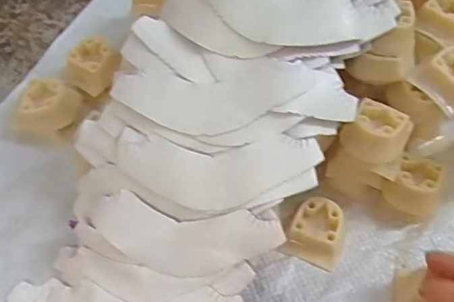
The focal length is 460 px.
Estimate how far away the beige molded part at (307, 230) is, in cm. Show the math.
Edges: (331, 200), (305, 260)
Actual size: about 4.3 cm
Size in pixels = sqrt((331 - 305)^2 + (260 - 200)^2) = 65 px
Distance = focal length * actual size / size in pixels = 460 * 4.3 / 65 = 30.4 cm
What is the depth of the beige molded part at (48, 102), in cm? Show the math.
Edges: (16, 105), (82, 105)
Actual size: about 4.9 cm
Size in pixels = 82 - 16 = 66 px
Distance = focal length * actual size / size in pixels = 460 * 4.9 / 66 = 34.2 cm
